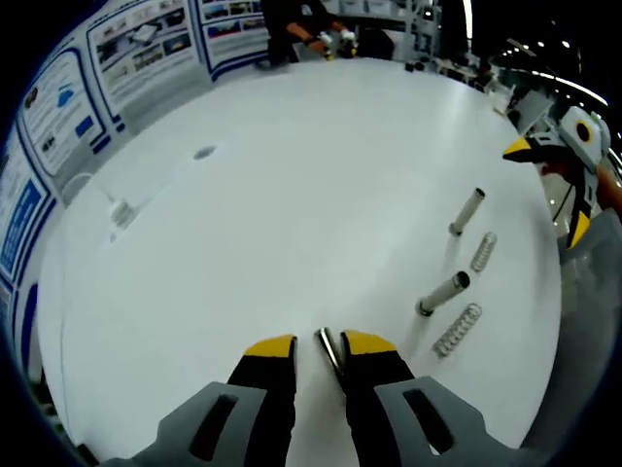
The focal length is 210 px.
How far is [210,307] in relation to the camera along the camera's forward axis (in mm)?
151

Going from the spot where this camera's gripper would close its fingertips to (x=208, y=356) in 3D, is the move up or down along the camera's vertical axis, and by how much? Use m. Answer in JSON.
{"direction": "down", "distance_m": 0.035}

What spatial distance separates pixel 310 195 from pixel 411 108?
0.376 m

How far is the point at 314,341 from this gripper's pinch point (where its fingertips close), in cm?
2.6

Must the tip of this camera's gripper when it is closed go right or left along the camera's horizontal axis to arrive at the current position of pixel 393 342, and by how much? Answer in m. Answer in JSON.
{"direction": "right", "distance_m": 0.055}

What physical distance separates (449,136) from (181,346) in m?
0.497

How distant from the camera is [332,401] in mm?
109

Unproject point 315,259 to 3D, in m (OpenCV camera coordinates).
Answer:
(0.001, 0.018, 0.173)

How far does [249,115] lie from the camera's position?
37.2cm

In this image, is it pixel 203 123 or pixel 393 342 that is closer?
pixel 393 342

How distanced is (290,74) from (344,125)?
586 mm

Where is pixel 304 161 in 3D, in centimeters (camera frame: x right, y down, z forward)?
(-1.1, -9.6, 25.1)

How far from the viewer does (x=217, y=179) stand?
24.6cm

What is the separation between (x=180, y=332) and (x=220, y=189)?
171 millimetres

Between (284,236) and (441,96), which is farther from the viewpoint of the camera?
(441,96)

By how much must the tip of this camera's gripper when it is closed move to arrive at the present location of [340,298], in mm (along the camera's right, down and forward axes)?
(17, -12, 37)

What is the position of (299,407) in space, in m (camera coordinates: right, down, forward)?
(-0.010, 0.117, 0.107)

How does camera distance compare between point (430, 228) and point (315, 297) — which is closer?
point (315, 297)

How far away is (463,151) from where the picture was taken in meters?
0.269

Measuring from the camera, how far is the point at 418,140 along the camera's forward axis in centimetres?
28.0

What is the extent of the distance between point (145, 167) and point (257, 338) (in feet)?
1.375

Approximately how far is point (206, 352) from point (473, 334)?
22.1 centimetres

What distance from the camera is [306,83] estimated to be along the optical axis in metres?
0.509

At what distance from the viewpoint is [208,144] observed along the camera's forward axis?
0.311 metres

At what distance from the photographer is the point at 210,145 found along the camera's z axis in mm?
308

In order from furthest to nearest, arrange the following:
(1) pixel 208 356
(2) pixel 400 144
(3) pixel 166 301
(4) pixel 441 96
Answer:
1. (4) pixel 441 96
2. (2) pixel 400 144
3. (3) pixel 166 301
4. (1) pixel 208 356

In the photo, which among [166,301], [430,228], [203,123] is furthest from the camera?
[203,123]
